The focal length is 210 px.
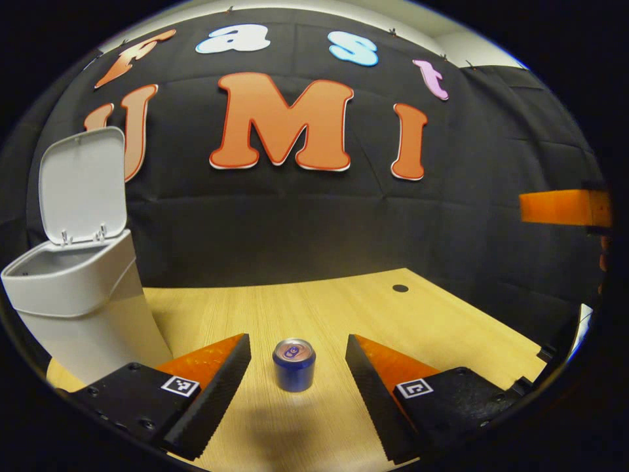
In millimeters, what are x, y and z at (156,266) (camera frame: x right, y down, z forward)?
(-533, 117, 561)

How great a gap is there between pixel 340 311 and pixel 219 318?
338mm

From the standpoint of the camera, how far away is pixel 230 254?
61.5 cm

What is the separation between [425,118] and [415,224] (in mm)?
468

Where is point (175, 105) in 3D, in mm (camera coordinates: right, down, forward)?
(-369, -415, 370)

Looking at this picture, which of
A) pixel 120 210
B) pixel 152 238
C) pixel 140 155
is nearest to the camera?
pixel 120 210

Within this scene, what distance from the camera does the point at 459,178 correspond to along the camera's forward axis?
0.718m

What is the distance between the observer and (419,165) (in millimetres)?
646

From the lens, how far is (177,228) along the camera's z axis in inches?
20.93

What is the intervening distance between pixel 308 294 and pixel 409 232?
465mm

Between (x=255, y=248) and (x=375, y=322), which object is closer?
(x=375, y=322)

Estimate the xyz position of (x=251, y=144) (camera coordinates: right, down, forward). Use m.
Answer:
(-0.160, -0.275, 0.488)

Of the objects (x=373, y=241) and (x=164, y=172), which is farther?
(x=373, y=241)

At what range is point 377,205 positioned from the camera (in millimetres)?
669

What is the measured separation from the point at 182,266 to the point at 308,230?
0.441 m

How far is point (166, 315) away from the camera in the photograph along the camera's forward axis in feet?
1.478

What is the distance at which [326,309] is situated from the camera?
565 millimetres

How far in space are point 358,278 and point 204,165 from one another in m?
0.661

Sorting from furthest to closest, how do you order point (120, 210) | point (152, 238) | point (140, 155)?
point (152, 238) → point (140, 155) → point (120, 210)

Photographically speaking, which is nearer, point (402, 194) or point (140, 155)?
point (140, 155)

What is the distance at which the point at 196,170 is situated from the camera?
1.563 feet

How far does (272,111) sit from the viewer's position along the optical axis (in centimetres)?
45.7

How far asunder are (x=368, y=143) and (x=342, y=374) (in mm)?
682
